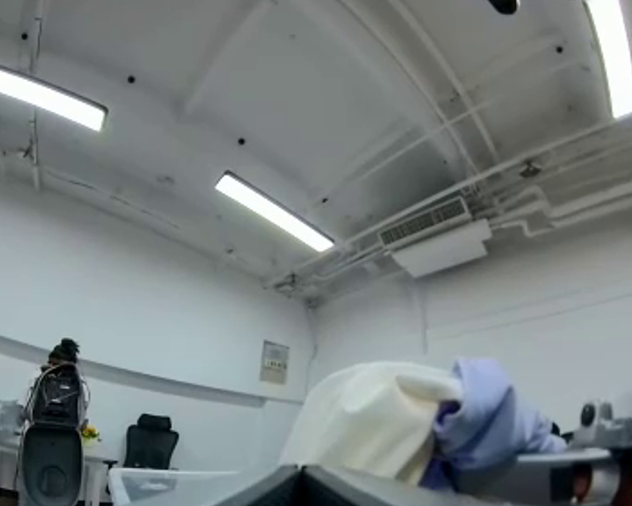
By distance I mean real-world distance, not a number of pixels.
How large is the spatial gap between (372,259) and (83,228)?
331.4 centimetres

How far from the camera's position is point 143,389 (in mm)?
2246

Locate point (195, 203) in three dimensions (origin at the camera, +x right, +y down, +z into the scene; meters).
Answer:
(-1.346, -0.612, 3.021)

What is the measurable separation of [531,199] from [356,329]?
99.40 inches

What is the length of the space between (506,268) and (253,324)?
308.4 centimetres

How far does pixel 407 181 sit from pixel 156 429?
359.7 centimetres

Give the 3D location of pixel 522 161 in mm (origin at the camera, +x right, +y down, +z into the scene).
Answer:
(1565, -777, 1895)

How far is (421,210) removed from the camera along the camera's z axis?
9.020ft

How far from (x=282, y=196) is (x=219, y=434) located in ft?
9.23

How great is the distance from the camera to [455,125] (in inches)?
91.84

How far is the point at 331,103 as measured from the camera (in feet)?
7.43

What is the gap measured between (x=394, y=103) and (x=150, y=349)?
3.27 m

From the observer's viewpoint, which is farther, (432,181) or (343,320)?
(343,320)

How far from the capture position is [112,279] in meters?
2.47

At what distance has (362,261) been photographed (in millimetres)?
3372

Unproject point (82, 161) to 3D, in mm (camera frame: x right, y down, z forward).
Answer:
(-2331, -1091, 2313)

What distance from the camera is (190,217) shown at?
299.6 cm

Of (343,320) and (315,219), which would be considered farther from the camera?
(343,320)

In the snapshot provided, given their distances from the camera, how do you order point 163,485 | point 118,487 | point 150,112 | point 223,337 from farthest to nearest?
point 223,337
point 150,112
point 163,485
point 118,487

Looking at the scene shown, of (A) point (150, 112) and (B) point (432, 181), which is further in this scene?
(B) point (432, 181)

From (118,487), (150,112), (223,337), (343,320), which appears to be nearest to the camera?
(118,487)

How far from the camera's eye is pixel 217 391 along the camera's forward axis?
277.1 cm

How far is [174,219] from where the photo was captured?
9.321ft
